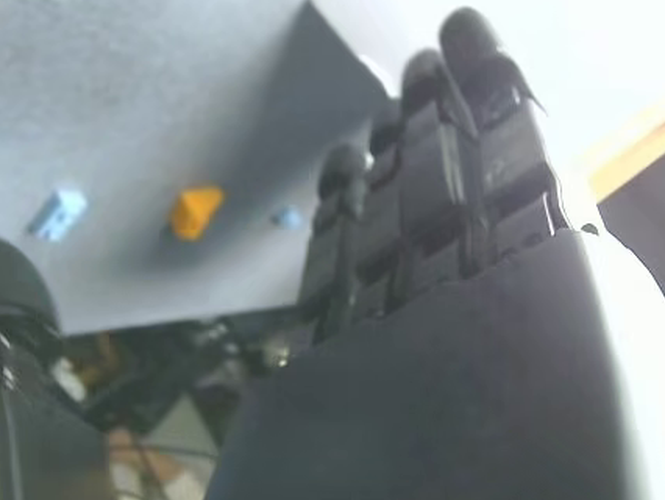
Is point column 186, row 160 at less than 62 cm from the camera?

Yes

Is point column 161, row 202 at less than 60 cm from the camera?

Yes

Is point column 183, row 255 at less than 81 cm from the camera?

Yes

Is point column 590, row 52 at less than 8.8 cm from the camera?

No

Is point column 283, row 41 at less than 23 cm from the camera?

No

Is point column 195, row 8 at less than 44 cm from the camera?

Yes

